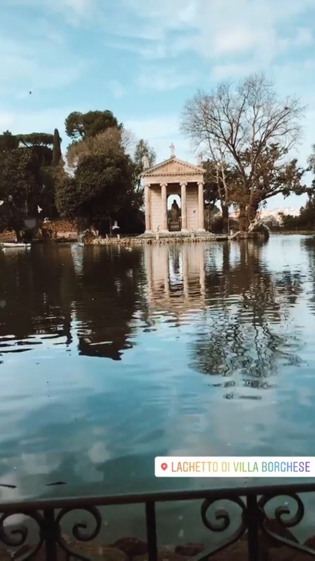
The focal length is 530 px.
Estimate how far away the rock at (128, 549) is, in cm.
318.9
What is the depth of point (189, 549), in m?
3.145
